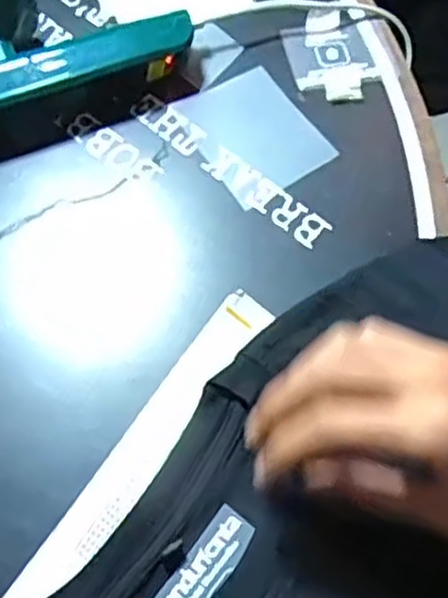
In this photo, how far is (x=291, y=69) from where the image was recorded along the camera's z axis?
51.3 centimetres

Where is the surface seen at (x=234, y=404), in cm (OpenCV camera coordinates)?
(0.6, 5.6, 38.6)

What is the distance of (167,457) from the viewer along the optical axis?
37.8 centimetres

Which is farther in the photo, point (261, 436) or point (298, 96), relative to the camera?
point (298, 96)

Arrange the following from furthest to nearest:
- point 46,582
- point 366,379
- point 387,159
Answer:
point 387,159, point 46,582, point 366,379

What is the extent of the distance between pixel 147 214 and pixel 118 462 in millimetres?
156

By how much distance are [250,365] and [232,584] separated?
0.365 ft

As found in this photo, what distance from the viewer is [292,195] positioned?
468 mm

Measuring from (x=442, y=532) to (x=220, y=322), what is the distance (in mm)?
156

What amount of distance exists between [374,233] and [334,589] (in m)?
0.213

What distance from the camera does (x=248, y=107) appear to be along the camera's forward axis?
0.496 meters

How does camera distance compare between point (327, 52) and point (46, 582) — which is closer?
point (46, 582)

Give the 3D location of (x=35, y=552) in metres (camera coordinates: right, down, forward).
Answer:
(-0.098, 0.131, 0.368)

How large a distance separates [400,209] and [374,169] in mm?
35

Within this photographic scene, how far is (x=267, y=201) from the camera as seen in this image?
0.465 metres

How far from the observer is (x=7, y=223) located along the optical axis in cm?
44.9

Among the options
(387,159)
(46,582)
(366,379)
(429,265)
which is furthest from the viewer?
(387,159)

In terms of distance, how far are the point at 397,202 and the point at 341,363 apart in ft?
0.604

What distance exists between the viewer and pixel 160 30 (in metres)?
0.473

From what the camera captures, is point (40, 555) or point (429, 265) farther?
point (429, 265)

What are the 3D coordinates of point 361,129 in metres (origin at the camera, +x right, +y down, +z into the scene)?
(0.093, -0.114, 0.493)

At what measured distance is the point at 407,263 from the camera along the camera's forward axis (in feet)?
1.421

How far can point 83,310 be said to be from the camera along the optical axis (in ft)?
1.396
